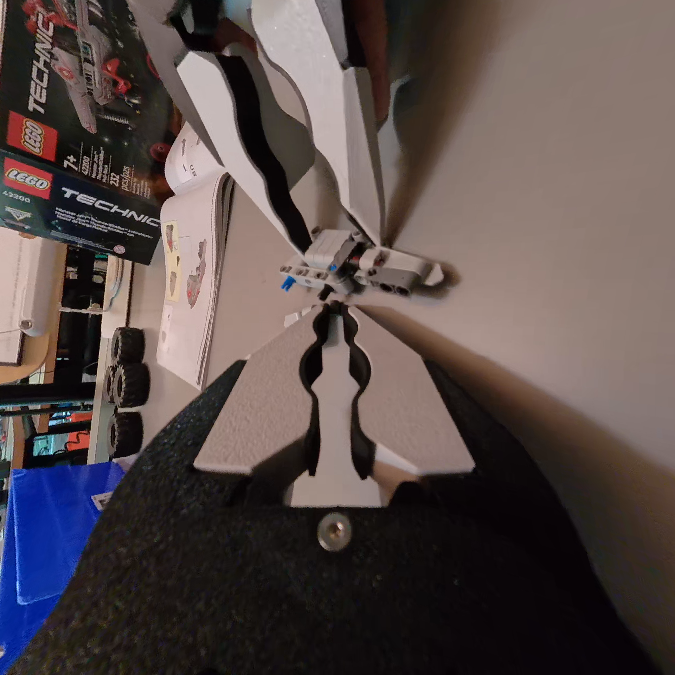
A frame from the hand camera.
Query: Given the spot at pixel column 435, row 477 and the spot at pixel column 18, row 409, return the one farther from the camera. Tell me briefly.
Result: Farther: the spot at pixel column 18, row 409
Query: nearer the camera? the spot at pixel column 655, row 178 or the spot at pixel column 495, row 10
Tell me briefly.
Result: The spot at pixel column 655, row 178 is in front.
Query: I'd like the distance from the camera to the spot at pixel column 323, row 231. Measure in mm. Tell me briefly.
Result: Depth: 159 millimetres.
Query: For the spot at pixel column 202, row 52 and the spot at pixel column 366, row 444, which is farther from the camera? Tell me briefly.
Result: The spot at pixel column 202, row 52 lies farther out.
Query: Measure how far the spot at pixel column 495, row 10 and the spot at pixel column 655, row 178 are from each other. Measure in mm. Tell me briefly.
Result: Roughly 97 millimetres in a straight line.
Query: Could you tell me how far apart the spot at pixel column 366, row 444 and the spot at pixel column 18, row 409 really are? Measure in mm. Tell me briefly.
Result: Approximately 1835 millimetres.
